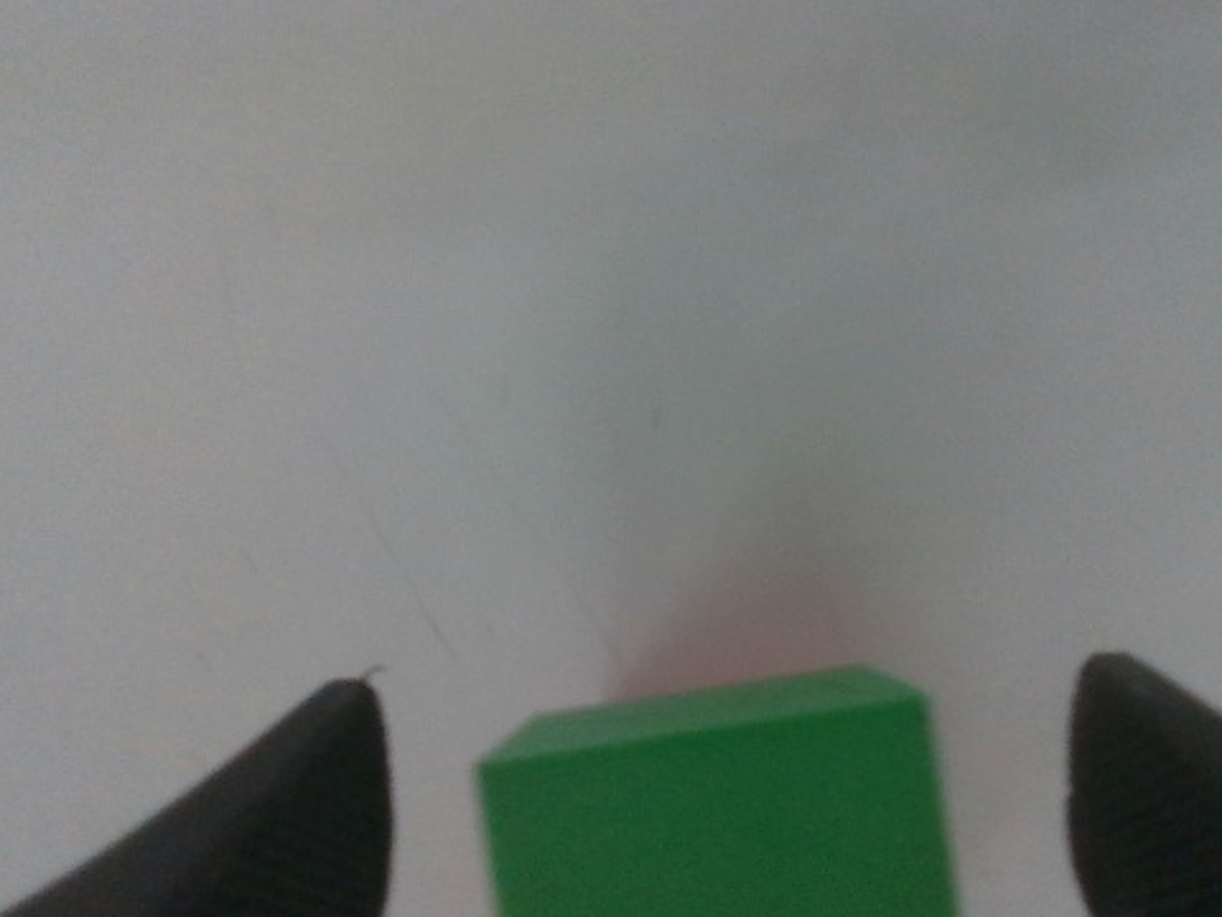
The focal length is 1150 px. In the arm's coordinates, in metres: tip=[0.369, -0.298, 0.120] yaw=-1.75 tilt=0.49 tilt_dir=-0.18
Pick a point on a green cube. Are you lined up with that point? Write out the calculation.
Green cube: pixel (711, 816)
Where the gripper would land: (738, 740)
Error right in the picture ≈ -0.003 m
Error up in the picture ≈ -0.008 m
Picture right, in the arm's axes = (cos(yaw), sin(yaw)) = (cos(-1.75), sin(-1.75)) = (-0.178, -0.984)
Picture up, in the arm's axes = (-sin(yaw), cos(yaw)) = (0.984, -0.178)
Move = error right × picture right + error up × picture up = -0.003 × (-0.178, -0.984) + (-0.008) × (0.984, -0.178) = (-0.007, 0.004) m
Goal = tip + move = (0.369, -0.298) + (-0.007, 0.004) = (0.362, -0.294) m
Length of the move = √((-0.007)² + 0.004²) = 0.008 m
Lined up (within 0.02 m)? 0.008 < 0.02, so yes
